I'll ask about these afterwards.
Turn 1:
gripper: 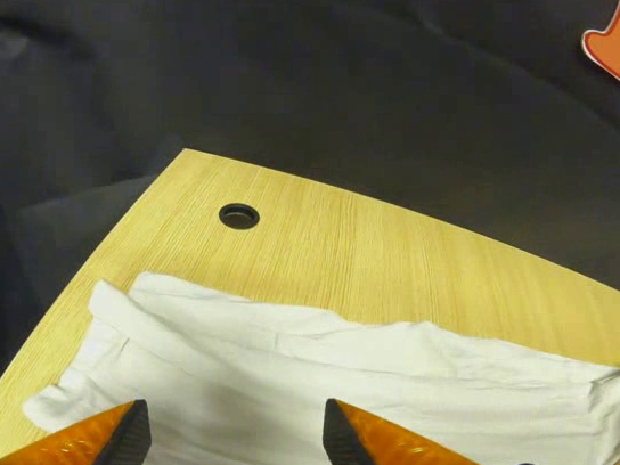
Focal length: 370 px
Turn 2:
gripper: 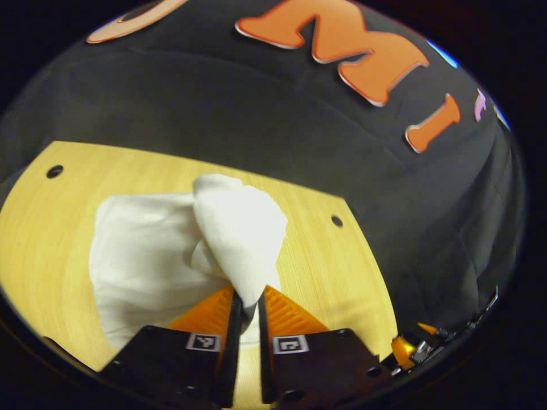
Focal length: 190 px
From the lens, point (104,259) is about 130 millimetres away.
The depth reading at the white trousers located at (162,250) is 162 millimetres.
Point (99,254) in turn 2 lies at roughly 131 millimetres from the camera.
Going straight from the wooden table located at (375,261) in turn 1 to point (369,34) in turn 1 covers 252 millimetres.
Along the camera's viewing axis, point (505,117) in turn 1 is 330 millimetres out.
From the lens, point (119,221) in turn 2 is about 168 millimetres away.
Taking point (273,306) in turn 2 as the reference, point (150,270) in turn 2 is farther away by 49 millimetres.
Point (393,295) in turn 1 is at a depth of 345 millimetres.
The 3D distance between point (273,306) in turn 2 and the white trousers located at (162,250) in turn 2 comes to 137 millimetres.
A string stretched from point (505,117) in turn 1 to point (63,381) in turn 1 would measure 473 millimetres.
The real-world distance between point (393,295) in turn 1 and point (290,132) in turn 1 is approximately 223 millimetres.
